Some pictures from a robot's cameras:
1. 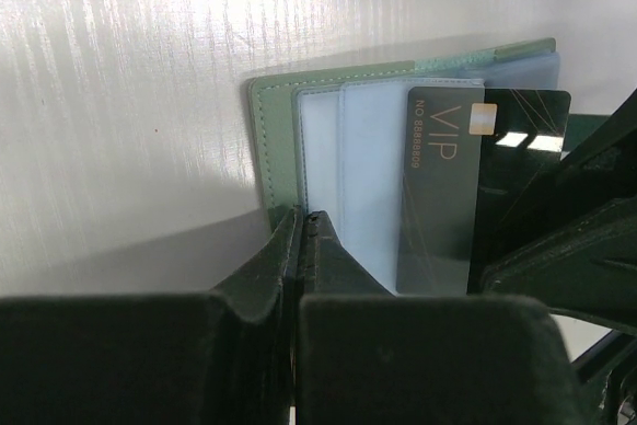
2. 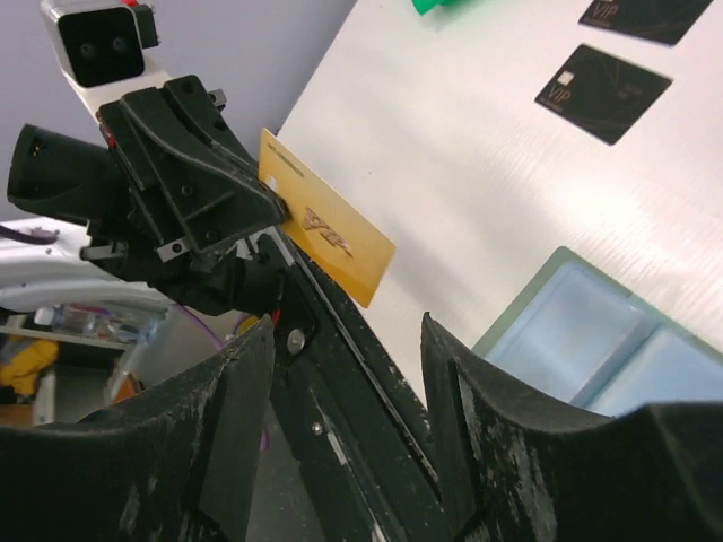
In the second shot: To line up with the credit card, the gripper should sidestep right.
